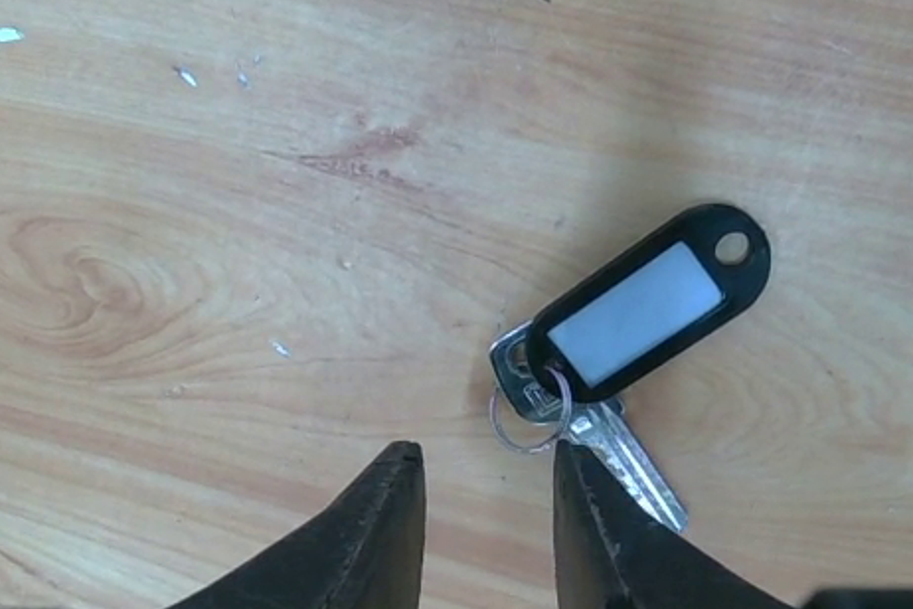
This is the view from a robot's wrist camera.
The lateral shift required before the jaws line up with the silver key located at column 605, row 428 is 3 cm right.
